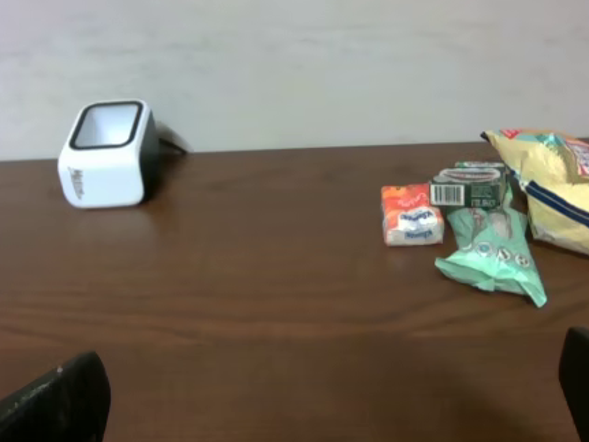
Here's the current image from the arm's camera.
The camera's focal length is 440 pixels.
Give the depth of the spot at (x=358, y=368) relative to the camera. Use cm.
approximately 29.7 cm
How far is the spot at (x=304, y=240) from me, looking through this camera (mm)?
approximately 430 mm
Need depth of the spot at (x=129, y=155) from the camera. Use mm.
approximately 472 mm
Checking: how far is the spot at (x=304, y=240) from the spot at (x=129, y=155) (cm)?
approximately 20.6 cm
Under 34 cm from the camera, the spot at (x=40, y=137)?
nope
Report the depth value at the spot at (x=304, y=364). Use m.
approximately 0.303 m
